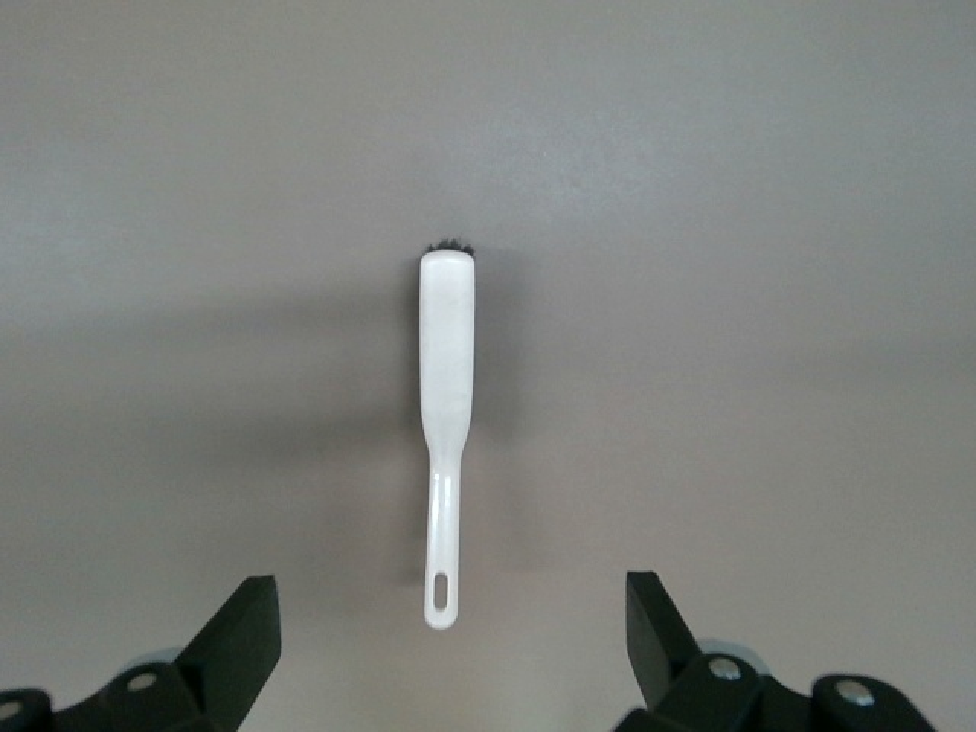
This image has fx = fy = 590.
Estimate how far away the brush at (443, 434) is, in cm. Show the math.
True size ≈ 3.3 cm
Opposite edges: (424, 434), (467, 434)
Size in pixels = 467 - 424 = 43 px
Distance = focal length * true size / size in pixels = 590 * 3.3 / 43 = 45.3 cm
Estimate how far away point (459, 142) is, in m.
0.44
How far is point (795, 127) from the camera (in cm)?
44.1
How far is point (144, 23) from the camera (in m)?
0.41
